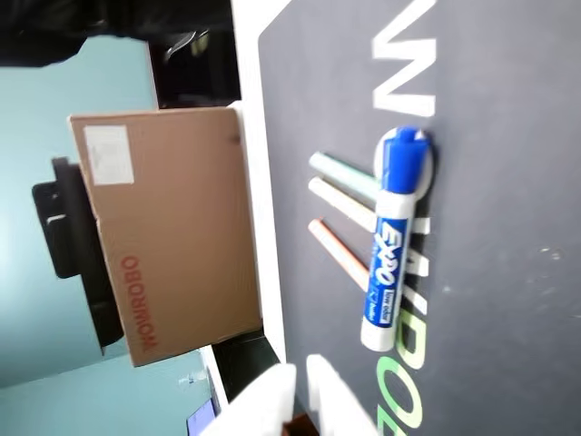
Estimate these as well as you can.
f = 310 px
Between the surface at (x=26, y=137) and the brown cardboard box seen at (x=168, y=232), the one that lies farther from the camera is the surface at (x=26, y=137).
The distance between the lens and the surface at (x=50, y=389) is 104.4 inches.
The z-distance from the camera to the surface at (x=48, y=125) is 77.3 inches.
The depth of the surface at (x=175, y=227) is 17.6 inches.
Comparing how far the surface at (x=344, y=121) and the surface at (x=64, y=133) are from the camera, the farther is the surface at (x=64, y=133).
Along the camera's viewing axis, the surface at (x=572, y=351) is 3.9 inches out.
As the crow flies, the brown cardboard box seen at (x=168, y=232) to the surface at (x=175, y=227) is 0.5 inches.
